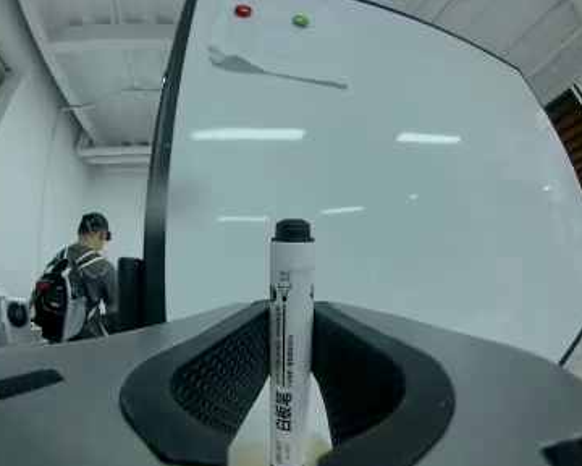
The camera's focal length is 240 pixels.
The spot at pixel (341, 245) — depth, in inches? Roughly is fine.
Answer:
Close to 9 in.
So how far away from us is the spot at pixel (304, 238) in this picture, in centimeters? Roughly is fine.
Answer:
It's 10 cm away.
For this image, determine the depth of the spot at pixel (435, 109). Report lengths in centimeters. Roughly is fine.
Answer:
The spot at pixel (435, 109) sits about 33 cm away.
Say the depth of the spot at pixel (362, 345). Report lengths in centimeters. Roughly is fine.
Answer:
It's roughly 8 cm from the lens.
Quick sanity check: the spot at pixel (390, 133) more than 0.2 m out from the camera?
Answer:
Yes
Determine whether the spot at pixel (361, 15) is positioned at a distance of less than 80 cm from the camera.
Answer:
Yes
